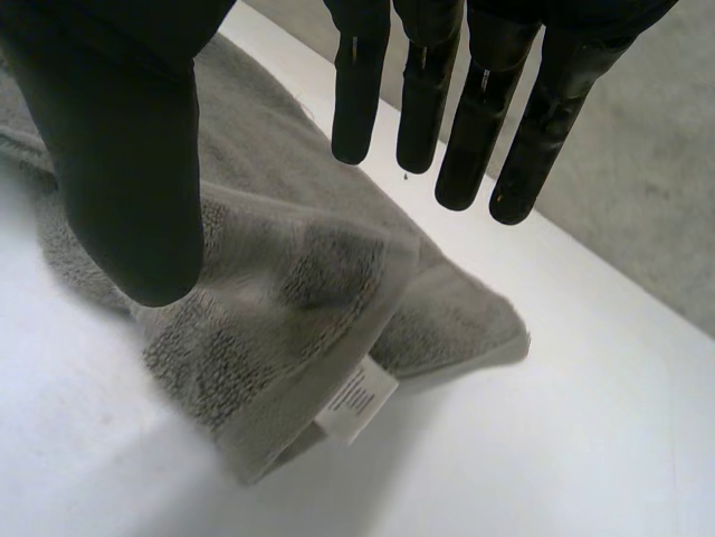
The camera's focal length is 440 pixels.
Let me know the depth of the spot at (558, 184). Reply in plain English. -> It's about 614 millimetres away.
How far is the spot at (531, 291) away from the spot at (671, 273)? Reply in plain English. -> About 231 millimetres apart.
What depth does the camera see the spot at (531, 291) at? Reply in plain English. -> Roughly 498 millimetres.
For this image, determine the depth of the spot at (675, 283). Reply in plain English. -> That's 575 millimetres.
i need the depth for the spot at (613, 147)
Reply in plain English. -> 565 millimetres or so.
